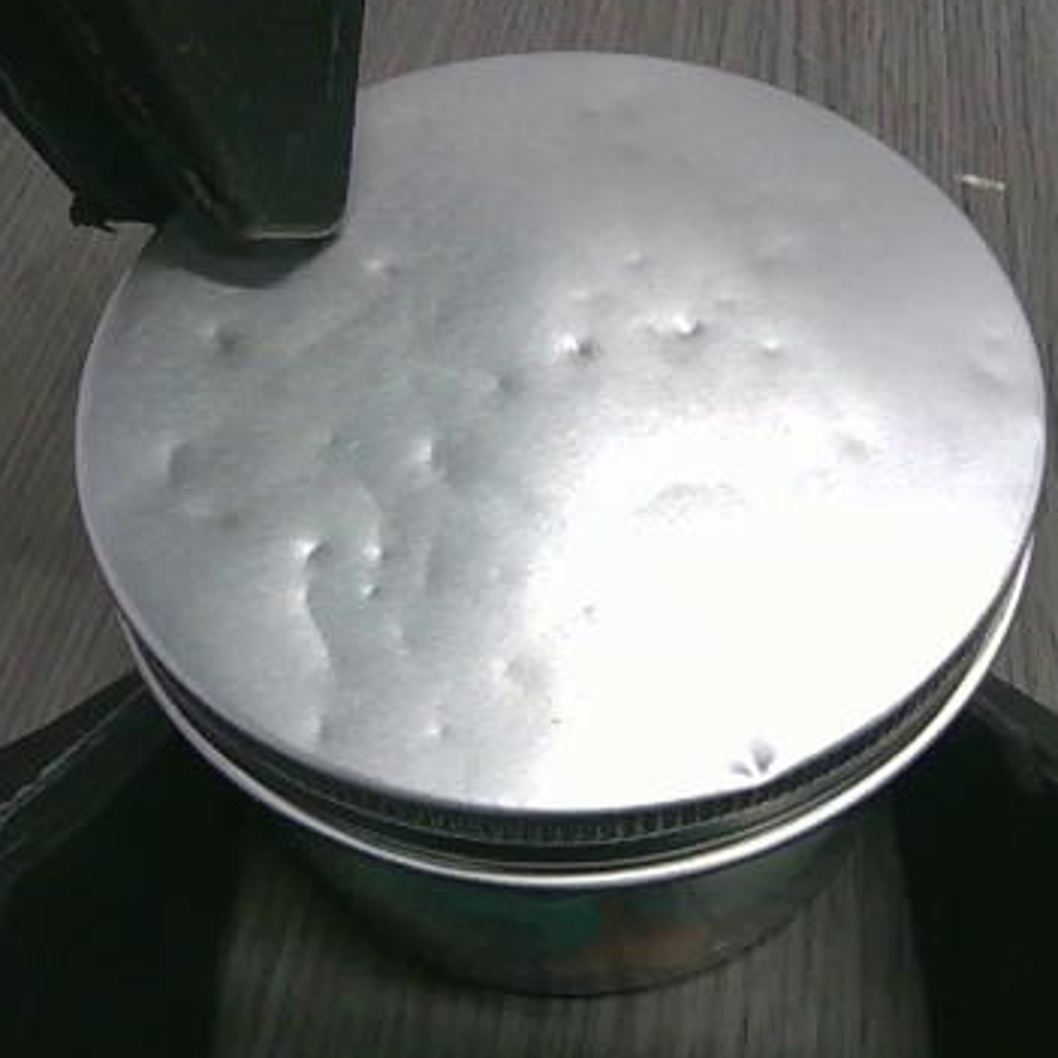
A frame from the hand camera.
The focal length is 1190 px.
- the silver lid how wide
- Around 7.8 cm
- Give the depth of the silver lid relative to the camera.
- Around 9.3 cm
